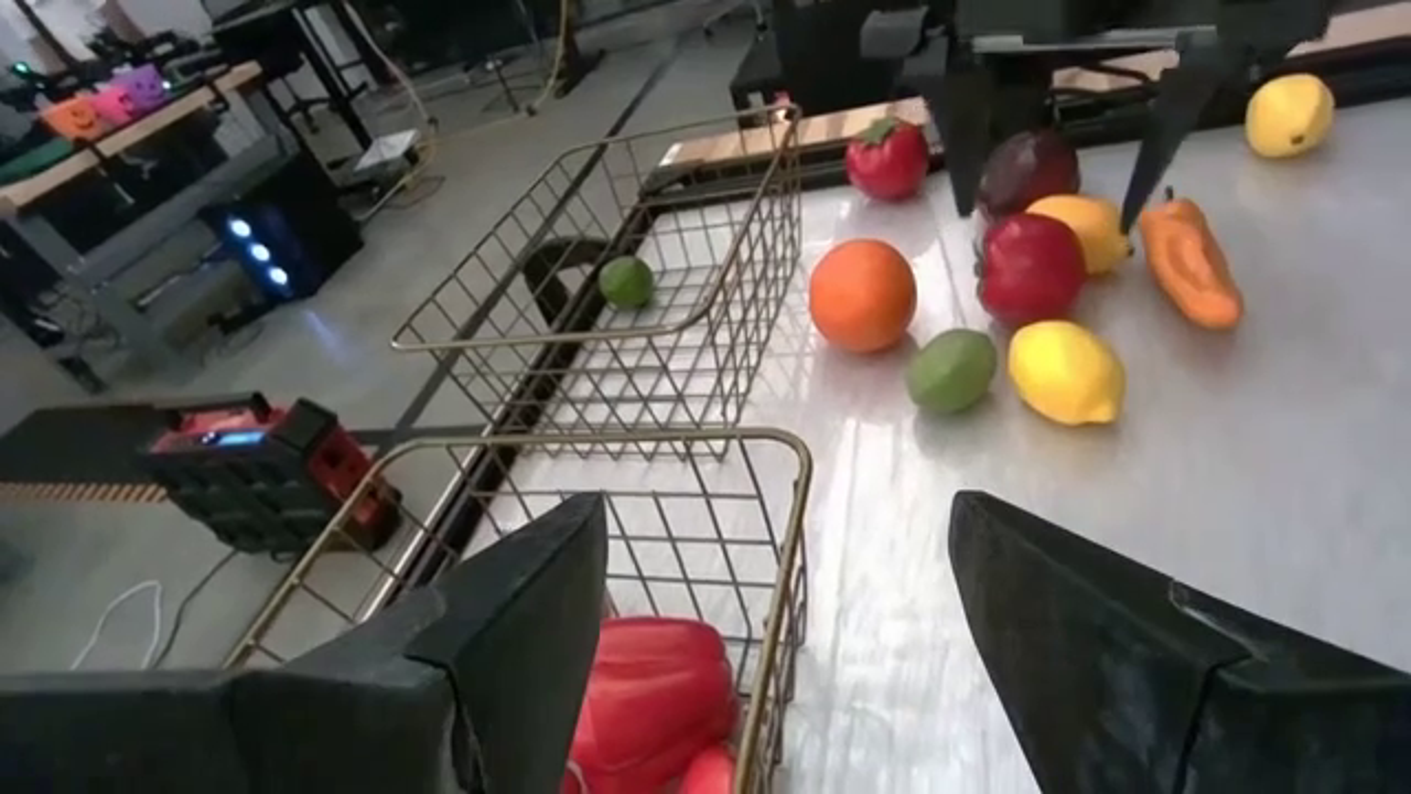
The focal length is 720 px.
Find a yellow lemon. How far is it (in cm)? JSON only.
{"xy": [1290, 102], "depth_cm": 50.1}
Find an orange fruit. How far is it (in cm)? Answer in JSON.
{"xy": [860, 283], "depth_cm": 45.7}
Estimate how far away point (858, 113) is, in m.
0.802
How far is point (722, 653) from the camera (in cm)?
31.3
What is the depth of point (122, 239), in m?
2.725
